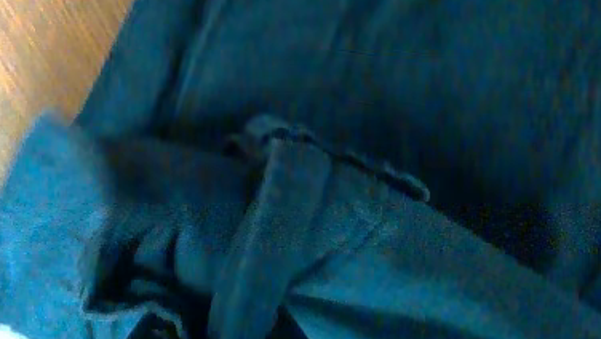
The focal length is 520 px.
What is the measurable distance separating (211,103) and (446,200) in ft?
0.344

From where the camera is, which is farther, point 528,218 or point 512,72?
point 528,218

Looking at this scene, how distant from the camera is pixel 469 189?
0.724 ft

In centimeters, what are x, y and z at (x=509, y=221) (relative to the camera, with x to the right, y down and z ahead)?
(8.5, 2.1, 23.1)

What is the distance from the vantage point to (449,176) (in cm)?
21.6

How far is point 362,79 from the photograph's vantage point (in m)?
0.189

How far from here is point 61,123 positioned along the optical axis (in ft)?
0.533

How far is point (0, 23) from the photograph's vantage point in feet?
0.472

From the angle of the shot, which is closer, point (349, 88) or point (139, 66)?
point (139, 66)

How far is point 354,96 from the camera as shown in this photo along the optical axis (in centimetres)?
19.1

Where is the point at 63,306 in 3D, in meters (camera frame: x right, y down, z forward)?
(-0.087, 0.050, 0.183)

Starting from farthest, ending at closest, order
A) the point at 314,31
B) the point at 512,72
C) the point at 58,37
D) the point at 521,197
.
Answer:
the point at 521,197, the point at 512,72, the point at 314,31, the point at 58,37

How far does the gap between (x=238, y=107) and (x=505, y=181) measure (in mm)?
116

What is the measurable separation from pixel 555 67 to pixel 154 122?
0.155 metres

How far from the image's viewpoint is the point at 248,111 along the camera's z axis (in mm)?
179

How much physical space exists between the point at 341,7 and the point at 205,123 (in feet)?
0.200

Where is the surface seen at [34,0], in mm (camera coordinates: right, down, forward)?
(-81, -51, 145)

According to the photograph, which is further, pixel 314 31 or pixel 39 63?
pixel 314 31

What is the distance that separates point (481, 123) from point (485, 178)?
0.023 meters

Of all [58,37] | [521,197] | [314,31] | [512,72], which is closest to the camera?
[58,37]

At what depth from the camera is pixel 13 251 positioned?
172 mm

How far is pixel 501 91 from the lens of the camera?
8.28 inches
